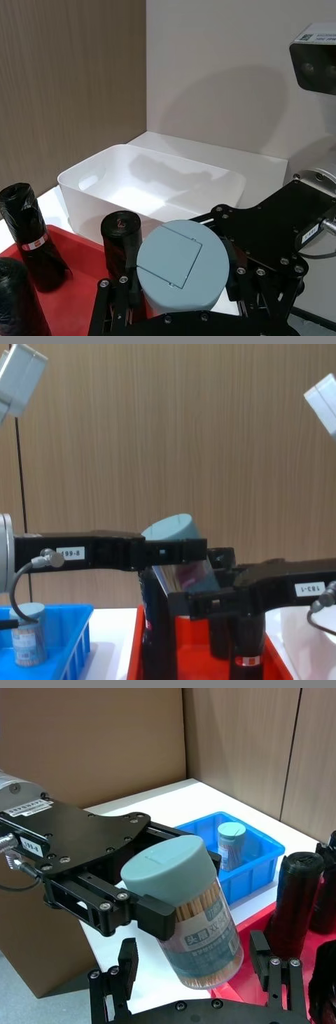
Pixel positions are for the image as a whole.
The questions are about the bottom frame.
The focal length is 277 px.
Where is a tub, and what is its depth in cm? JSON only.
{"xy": [195, 919], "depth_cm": 14.2}
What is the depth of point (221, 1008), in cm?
11.2
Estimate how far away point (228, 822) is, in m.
0.55
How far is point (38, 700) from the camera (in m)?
0.61
